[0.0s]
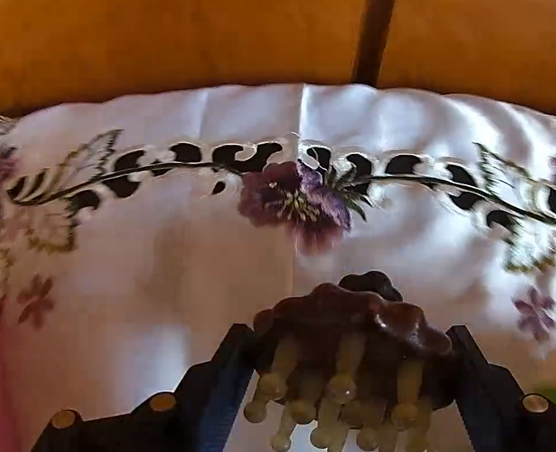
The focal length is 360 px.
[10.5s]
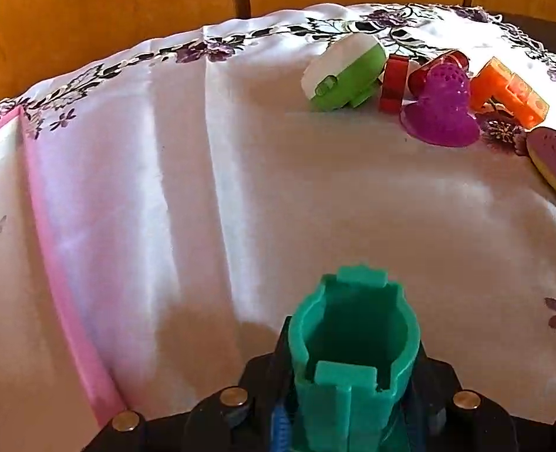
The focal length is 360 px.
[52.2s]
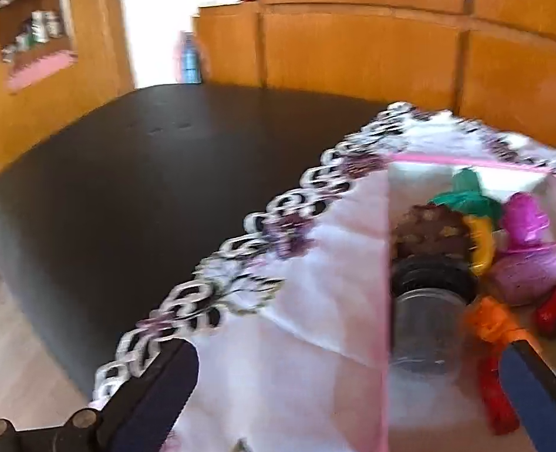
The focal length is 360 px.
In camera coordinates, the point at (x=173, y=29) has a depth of 1414 mm.
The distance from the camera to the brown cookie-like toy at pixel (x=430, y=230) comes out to 224 mm.
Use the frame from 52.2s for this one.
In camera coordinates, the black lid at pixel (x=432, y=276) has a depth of 194 mm.
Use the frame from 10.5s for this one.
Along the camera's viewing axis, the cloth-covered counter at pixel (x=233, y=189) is 188 mm out.
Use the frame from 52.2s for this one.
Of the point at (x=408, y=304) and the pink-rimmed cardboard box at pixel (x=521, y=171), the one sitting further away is the pink-rimmed cardboard box at pixel (x=521, y=171).
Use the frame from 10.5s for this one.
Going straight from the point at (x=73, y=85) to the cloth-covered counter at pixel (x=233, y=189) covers 267 mm.
